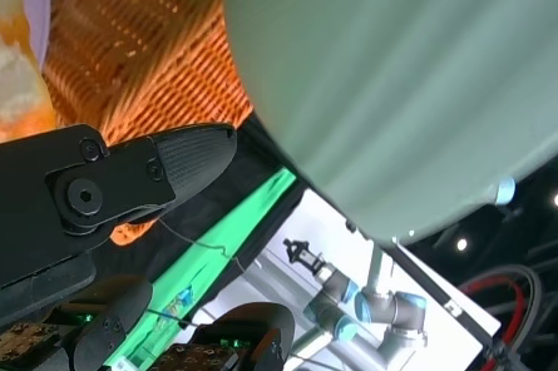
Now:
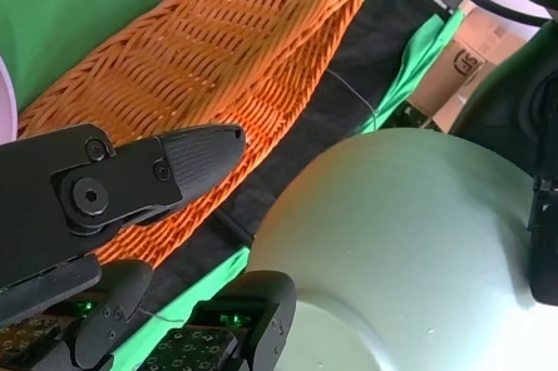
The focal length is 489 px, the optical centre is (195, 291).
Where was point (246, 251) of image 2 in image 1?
[285, 172]
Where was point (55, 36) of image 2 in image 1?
out of view
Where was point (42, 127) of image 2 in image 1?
[74, 11]
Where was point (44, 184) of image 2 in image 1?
on the gripper
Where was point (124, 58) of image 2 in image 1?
out of view
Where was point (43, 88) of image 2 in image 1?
out of view
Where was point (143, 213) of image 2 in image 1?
on the gripper
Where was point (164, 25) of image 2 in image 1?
out of view
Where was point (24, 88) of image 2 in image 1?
out of view
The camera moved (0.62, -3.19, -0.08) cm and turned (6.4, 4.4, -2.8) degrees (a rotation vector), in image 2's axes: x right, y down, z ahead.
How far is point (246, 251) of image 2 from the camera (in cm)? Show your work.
Match in image 1: (285, 172)
Lens distortion: small
Corrected for the turn = (285, 172) rotated by (-6.4, -4.4, 2.8) degrees = (249, 233)
Disparity in y = 233 - 251 = -18 px
Pixels from centre = 233 - 291 = -58 px
Depth = (focal length · move down - pixels from centre · move ahead) / disparity = (489 · (-3.19) - (-58) · (-0.08)) / (-18) = (-1559.91 - 4.64) / (-18) = -1564.55 / (-18) = 86.9 cm
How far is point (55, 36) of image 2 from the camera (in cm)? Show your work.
Match in image 1: out of view, so can't triangulate
Estimated depth ≈ 23.7 cm
